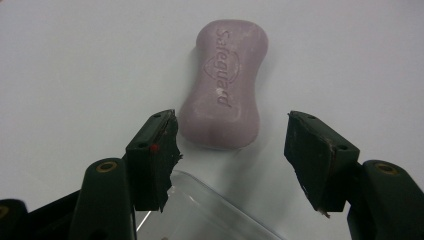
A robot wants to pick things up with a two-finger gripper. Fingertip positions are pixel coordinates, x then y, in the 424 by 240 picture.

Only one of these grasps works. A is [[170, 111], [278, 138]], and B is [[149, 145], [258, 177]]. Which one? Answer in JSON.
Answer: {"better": "A", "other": "slips"}

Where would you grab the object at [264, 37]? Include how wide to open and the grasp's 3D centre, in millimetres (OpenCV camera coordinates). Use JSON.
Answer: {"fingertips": [[186, 86], [271, 94]], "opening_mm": 60, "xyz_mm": [11, -21, 153]}

